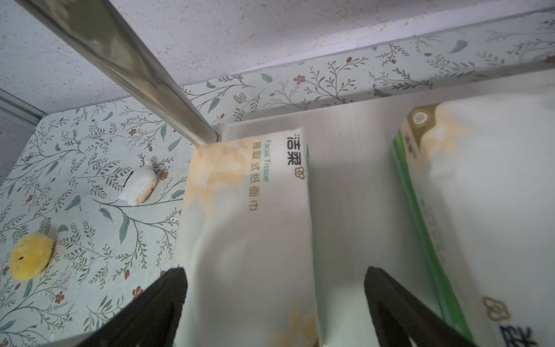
If the robot picked up the white tissue pack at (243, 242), which horizontal direction would it need to carry it to reach the small white toy?
Answer:
left
On screen, must the white tissue pack move down or up to reach the small white toy?
Answer:
up
Would you say the white tissue pack is closer to the viewer than the small white toy, or farther from the viewer?
Answer:
closer
